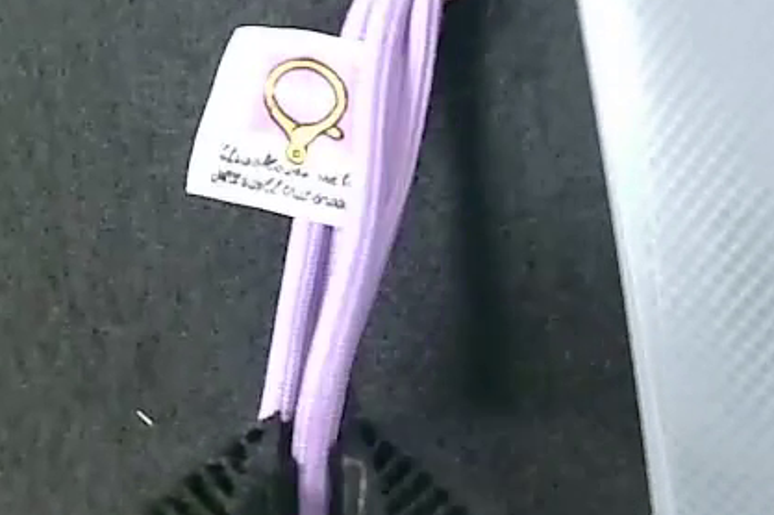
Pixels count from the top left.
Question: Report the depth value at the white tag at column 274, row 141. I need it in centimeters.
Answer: Close to 13.1cm.

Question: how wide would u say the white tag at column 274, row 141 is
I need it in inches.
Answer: 1.0in, roughly.

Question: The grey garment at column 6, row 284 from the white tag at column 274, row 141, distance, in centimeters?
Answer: Somewhere around 8.7cm.

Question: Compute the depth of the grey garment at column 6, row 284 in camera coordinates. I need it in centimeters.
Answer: It's 18.6cm away.

